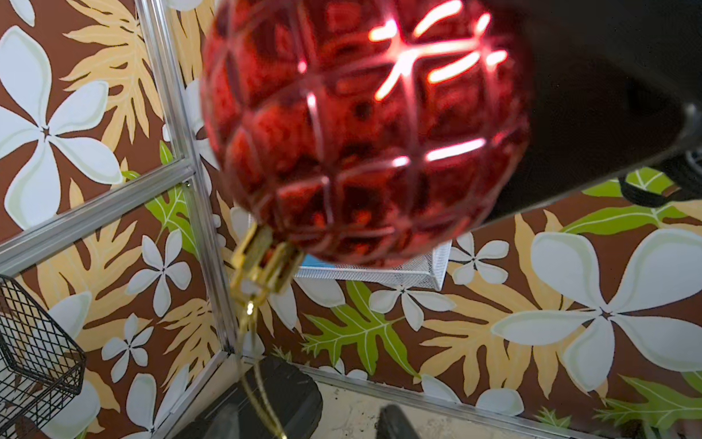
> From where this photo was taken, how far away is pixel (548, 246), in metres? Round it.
0.55 m
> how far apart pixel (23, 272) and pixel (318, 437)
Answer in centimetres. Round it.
48 cm
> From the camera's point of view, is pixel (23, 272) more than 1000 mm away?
nope
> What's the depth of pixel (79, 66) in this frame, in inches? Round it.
19 in
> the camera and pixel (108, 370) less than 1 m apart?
yep
